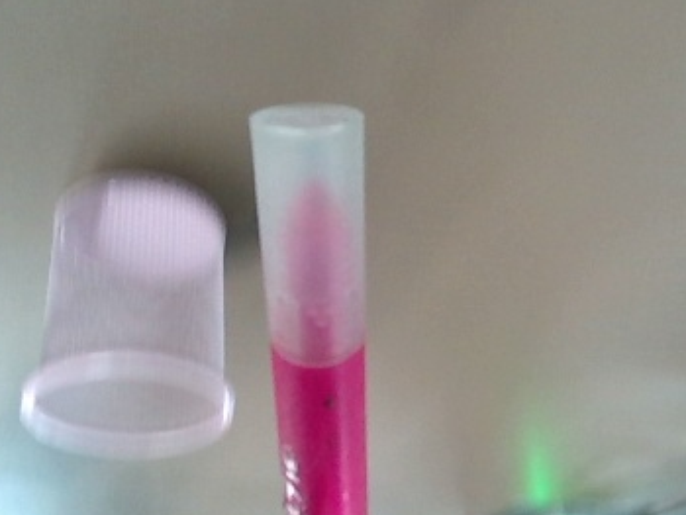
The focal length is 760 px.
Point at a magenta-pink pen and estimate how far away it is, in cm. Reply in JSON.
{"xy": [308, 145], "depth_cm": 9.6}
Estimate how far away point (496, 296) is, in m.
0.467
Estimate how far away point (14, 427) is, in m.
0.564
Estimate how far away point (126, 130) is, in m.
0.319
